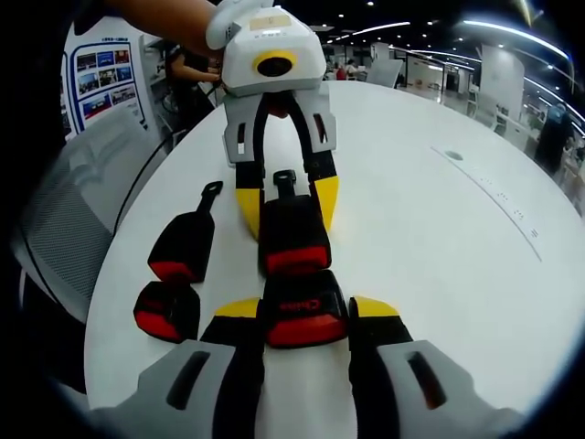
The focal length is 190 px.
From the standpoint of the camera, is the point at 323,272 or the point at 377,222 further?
the point at 377,222

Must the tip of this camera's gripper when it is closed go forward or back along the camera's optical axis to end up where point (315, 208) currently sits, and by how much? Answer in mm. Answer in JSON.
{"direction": "forward", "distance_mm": 40}

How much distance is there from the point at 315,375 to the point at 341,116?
516mm

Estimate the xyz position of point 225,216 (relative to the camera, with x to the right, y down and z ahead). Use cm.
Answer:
(-8.4, 0.0, 21.2)

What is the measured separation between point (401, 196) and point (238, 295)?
0.207 metres

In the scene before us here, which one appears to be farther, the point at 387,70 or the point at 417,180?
the point at 387,70

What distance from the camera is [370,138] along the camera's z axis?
1.107 ft

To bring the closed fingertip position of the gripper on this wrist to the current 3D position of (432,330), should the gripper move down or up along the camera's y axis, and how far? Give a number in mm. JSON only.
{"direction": "down", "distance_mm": 23}

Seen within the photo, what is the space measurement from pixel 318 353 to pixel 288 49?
202mm

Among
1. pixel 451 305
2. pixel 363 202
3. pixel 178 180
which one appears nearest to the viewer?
pixel 451 305

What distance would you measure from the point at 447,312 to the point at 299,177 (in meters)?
0.226

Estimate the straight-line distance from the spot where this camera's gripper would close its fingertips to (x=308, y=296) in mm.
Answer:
21

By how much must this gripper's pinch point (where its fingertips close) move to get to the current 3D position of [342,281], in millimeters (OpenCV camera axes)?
(30, -11, 18)

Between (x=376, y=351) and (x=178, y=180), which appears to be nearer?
(x=376, y=351)

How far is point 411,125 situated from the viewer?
1.282 ft

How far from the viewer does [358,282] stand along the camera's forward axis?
0.462 ft

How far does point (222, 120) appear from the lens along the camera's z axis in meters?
0.590

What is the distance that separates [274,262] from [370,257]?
0.272 feet

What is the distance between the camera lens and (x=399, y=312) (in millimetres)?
117

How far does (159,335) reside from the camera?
93 mm

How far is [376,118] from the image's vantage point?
0.431 meters

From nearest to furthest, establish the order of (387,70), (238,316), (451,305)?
(238,316) < (451,305) < (387,70)

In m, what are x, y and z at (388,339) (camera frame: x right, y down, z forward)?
(0.037, 0.050, 0.061)

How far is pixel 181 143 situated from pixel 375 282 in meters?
0.596

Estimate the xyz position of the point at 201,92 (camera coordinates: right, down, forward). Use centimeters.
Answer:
(-55.0, -70.0, 83.3)

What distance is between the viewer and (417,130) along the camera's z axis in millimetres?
370

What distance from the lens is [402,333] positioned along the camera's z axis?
0.063 m
